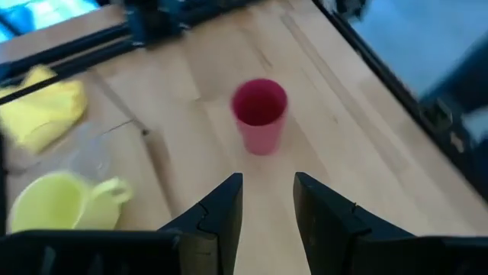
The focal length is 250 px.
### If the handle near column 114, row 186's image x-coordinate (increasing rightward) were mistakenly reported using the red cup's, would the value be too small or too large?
too large

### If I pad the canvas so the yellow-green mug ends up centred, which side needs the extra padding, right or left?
left

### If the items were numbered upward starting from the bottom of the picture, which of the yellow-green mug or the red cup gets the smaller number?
the yellow-green mug

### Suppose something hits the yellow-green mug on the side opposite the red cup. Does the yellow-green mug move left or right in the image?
right

